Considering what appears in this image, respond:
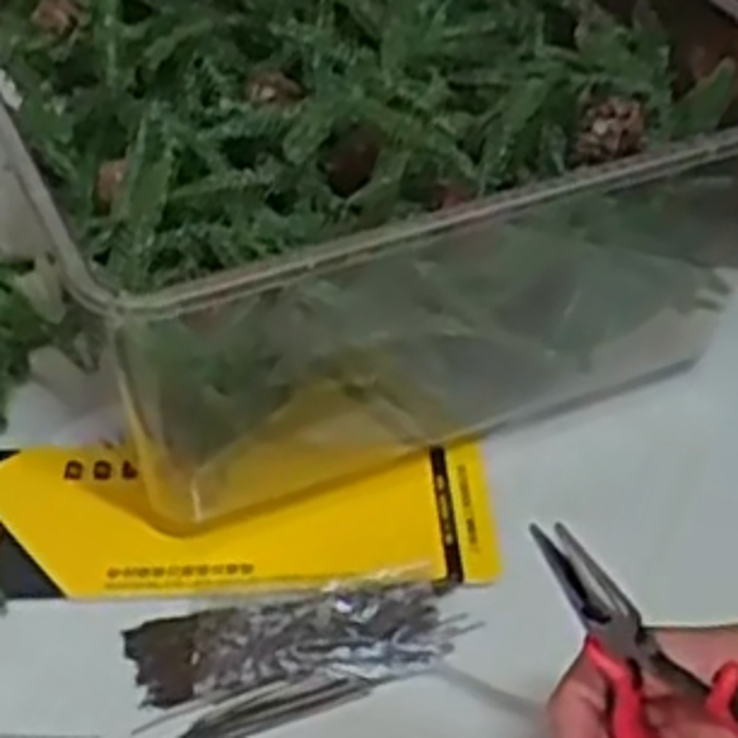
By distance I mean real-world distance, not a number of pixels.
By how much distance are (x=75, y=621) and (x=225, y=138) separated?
195 millimetres

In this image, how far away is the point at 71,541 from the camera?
542 millimetres

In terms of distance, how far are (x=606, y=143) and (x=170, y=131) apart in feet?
0.584

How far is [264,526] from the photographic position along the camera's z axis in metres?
0.549

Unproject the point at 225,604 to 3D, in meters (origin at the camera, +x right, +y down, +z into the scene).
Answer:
(-0.053, 0.087, 0.518)

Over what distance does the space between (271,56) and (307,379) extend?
15.4 centimetres

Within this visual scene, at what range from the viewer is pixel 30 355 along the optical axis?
24.10 inches

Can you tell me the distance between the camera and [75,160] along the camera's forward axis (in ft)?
1.903

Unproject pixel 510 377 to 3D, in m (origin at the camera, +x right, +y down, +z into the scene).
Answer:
(0.056, 0.003, 0.566)

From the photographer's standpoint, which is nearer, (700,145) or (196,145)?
(700,145)

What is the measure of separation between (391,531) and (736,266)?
0.676 ft

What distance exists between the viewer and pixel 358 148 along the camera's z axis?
56.1cm

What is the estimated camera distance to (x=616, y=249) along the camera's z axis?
615 mm

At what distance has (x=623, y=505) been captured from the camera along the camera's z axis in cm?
58.7

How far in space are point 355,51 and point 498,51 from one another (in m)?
0.093

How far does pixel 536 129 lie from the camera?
579 millimetres

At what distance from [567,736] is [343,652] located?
0.097 m

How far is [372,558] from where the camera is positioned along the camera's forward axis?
571mm

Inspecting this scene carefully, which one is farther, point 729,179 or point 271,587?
point 729,179

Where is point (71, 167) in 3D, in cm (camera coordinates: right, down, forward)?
(-12.6, -8.5, 58.2)

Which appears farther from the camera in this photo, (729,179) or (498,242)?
(729,179)
